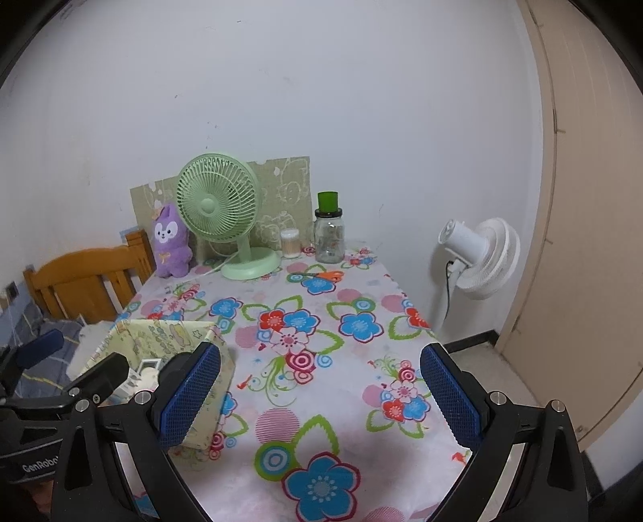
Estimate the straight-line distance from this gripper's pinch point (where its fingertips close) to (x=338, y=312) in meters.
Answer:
0.361

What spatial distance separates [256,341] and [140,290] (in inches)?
18.45

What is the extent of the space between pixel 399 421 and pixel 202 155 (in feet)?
1.966

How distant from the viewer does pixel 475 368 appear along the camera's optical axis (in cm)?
111.6

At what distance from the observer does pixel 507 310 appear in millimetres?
1087

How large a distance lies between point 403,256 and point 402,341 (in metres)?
0.529

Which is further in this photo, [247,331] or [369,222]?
[369,222]

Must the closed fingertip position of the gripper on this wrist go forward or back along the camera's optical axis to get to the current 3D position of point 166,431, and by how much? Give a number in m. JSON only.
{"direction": "back", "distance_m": 0.073}

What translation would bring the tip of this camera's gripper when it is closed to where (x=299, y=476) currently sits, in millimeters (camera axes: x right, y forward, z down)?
(-24, 83, 193)

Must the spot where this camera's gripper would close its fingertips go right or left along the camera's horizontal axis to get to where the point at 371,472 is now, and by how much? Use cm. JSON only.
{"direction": "right", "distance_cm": 5.7}

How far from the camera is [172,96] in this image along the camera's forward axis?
0.500 meters

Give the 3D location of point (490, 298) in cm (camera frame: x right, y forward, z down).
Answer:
(88.9, 106.5, 12.6)

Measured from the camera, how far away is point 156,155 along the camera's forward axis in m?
0.583

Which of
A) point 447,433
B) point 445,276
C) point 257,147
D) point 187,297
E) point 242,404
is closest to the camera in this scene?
point 447,433

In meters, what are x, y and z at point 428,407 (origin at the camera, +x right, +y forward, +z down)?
(0.149, 0.281, 0.182)

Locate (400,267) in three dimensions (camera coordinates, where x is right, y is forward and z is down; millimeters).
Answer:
(300, 889, -27)

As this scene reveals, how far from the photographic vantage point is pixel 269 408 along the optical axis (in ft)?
0.990

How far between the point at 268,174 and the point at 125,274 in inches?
25.22

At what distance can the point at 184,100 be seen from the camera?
1.703 ft

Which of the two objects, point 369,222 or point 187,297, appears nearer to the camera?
point 187,297

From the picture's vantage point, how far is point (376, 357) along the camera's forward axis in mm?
376

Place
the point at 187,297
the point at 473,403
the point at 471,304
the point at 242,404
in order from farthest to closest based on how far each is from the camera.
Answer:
the point at 471,304, the point at 187,297, the point at 242,404, the point at 473,403

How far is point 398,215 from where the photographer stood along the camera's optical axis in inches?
31.28

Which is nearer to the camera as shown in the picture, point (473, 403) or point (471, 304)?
point (473, 403)

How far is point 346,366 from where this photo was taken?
36.5 cm

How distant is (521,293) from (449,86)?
1046 mm

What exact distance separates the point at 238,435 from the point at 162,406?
26.4cm
